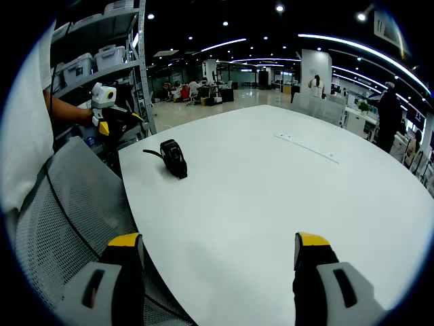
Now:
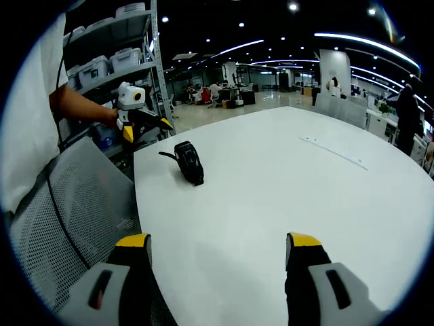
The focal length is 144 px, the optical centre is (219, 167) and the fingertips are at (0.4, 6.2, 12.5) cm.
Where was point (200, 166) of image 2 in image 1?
[184, 162]
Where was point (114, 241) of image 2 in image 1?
[108, 237]
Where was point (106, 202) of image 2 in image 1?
[98, 198]
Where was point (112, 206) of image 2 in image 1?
[105, 202]
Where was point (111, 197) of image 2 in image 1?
[103, 194]
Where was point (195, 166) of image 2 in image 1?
[179, 162]
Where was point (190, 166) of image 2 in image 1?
[175, 161]
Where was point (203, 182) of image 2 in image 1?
[187, 176]
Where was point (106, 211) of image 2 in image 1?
[99, 207]
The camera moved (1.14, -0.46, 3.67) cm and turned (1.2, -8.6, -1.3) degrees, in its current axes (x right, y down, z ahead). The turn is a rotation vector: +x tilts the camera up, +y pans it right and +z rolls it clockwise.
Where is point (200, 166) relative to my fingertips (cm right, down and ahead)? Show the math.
Match in image 1: (184, 162)
Lens distortion: small
Without the rotation = (184, 162) rotated by (-1.2, 8.6, 1.3) degrees = (206, 165)
Disparity in x = 206 − 200 = 6 px, too small to triangulate
Depth ≈ 32.7 cm
Right of the camera = (x − centre x) × depth ÷ focal length = (200 − 219) × 32.7 ÷ 144 = -4.3 cm
Down from the camera = (y − centre y) × depth ÷ focal length = (166 − 167) × 32.7 ÷ 144 = -0.2 cm
Offset = (right, down, depth) − fingertips = (-4.3, -0.2, 32.7) − (0.4, 6.2, 12.5) = (-4.7, -6.4, 20.2) cm
Is that point where the fingertips would close? no
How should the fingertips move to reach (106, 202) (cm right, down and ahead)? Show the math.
Match in image 1: (98, 198)
Lens distortion: too large to triangulate
Depth ≈ 21.9 cm
Right of the camera ≈ -23.0 cm
Down from the camera ≈ 6.9 cm
Offset = (right, down, depth) − fingertips = (-23.0, 6.9, 21.9) − (0.4, 6.2, 12.5) = (-23.4, 0.7, 9.4) cm
Is that point where the fingertips would close? no
